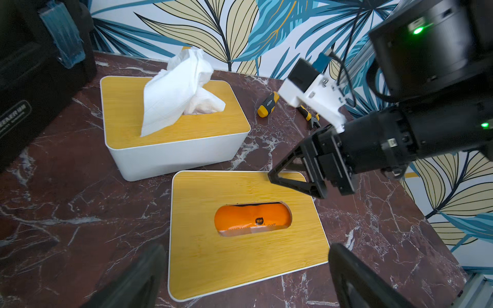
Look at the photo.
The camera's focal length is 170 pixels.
(1) Were the photo reflected across its horizontal midline, where would the tissue paper located at (170, 91) end up, right or left?
Solution: left
(2) Sorting detections by x ascending, would the tissue paper located at (170, 91) come after or before an object sitting exactly at the image centre?
Solution: before
